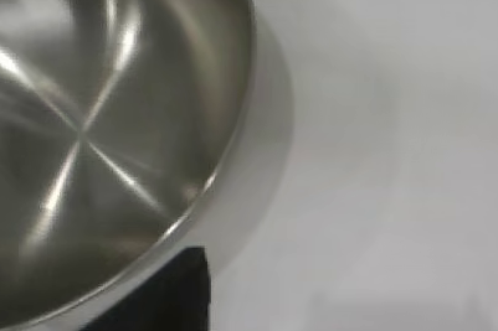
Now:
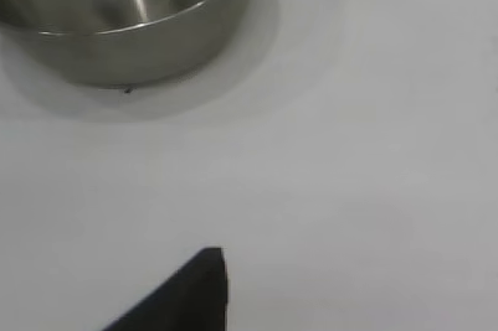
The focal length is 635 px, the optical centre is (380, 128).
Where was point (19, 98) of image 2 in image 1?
out of view
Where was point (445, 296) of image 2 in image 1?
out of view
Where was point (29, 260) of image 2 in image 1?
out of view
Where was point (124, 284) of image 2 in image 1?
out of view
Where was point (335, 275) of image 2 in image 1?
out of view
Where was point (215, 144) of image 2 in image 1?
out of view
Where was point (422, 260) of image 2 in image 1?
out of view
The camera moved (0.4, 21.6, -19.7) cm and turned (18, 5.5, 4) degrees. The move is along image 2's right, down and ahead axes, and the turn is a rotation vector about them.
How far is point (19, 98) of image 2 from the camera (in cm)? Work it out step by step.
Match in image 1: out of view, so can't triangulate
Depth ~ 45.9 cm
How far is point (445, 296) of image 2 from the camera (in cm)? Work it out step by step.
Match in image 1: out of view, so can't triangulate
Depth ~ 36.1 cm
